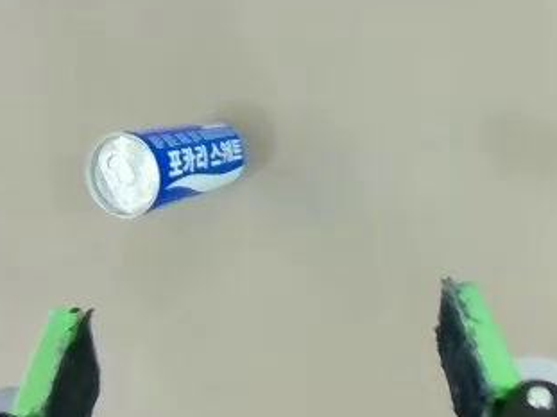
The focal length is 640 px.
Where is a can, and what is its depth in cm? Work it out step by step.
Location: (144, 169)
Edges: (158, 129), (172, 201)
Span in the image = sqrt((172 - 158)**2 + (201 - 129)**2) = 73 px
Physical span ~ 4.5 cm
Depth = focal length * physical span / span in the image = 640 * 4.5 / 73 = 39.5 cm
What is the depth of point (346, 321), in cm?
47.7
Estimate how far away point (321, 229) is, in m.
0.480
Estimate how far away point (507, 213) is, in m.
0.433
